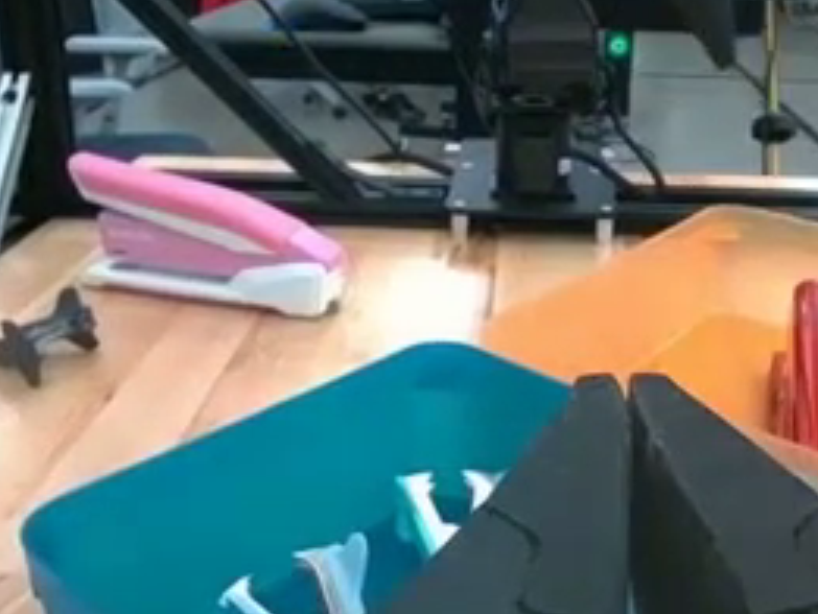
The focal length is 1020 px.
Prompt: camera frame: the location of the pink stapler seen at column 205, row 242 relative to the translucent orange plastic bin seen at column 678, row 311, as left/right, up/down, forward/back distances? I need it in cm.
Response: Left: 28.0 cm, then up: 4.0 cm, then forward: 1.7 cm

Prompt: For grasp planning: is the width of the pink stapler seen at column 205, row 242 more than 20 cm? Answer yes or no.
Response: No

